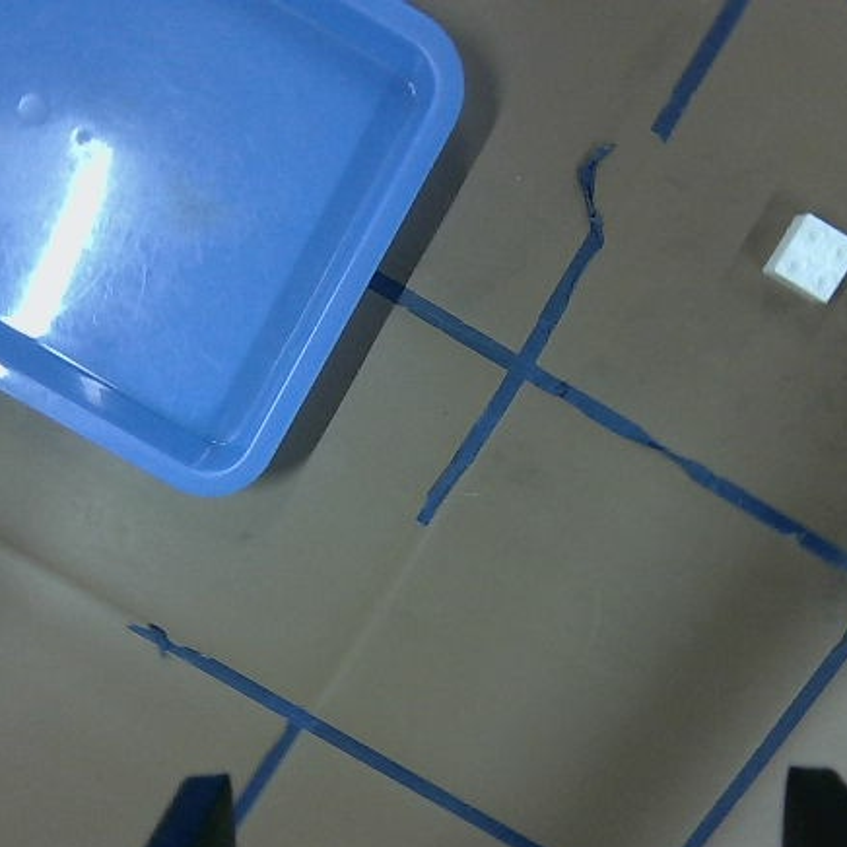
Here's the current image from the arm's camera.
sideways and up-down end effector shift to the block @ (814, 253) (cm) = right by 17, then up by 13
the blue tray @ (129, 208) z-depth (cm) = 47
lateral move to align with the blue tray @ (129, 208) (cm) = left by 17
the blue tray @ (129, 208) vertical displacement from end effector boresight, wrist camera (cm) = up by 16
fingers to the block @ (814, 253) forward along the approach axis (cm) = 30
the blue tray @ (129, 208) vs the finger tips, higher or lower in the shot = higher
